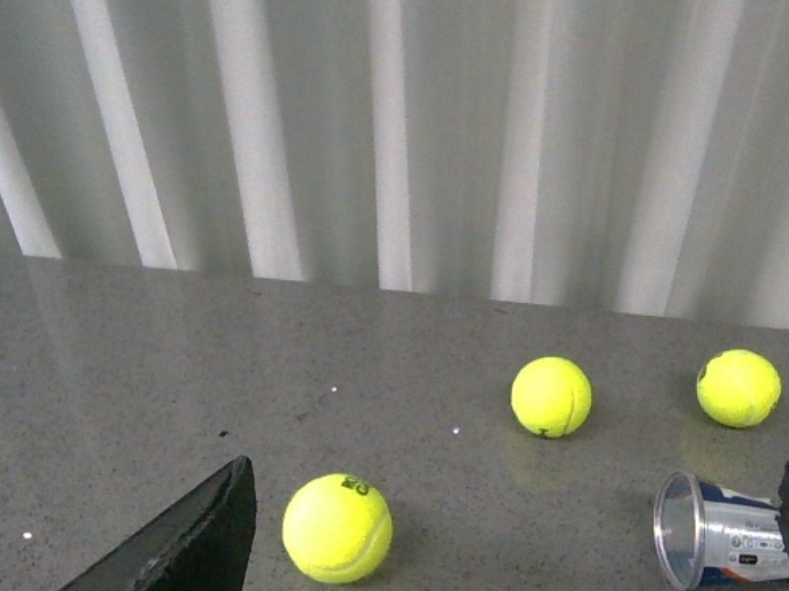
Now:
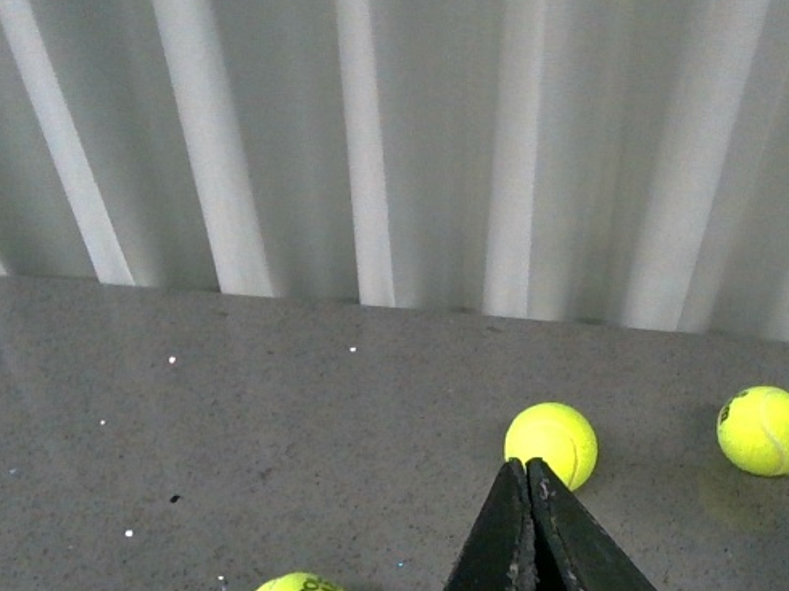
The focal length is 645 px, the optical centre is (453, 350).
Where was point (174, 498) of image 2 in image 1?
[223, 433]
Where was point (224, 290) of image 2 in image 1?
[257, 274]
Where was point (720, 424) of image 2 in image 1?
[699, 382]
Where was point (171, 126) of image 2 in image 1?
[219, 125]
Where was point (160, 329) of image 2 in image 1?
[201, 304]
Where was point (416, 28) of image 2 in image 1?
[438, 41]
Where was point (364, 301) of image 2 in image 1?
[384, 286]
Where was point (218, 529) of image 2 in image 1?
[262, 456]
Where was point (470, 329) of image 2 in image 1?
[479, 310]
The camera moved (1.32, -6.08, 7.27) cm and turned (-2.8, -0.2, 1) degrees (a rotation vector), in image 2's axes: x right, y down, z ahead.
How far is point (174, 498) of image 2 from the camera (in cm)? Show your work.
Same point in image 1: (223, 433)
Lens distortion: small
Corrected for the turn = (223, 433) rotated by (2.8, 0.2, -1) degrees = (228, 405)
Shift in y = 405 - 498 = -93 px
Pixels from centre = 405 - 350 = 55 px
Depth = (focal length * move down - pixels from centre * move ahead) / shift = (645 * (-6.08) - 55 * 7.27) / (-93) = (-3921.6 - 399.85) / (-93) = -4321.45 / (-93) = 46.5 cm
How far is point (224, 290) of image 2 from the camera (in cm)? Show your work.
Same point in image 1: (257, 274)
Lens distortion: small
Corrected for the turn = (257, 274) rotated by (2.8, 0.2, -1) degrees = (257, 245)
Shift in y = 245 - 290 = -45 px
Pixels from centre = 245 - 350 = -105 px
Depth = (focal length * move down - pixels from centre * move ahead) / shift = (645 * (-6.08) - (-105) * 7.27) / (-45) = (-3921.6 - (-763.35)) / (-45) = -3158.25 / (-45) = 70.2 cm
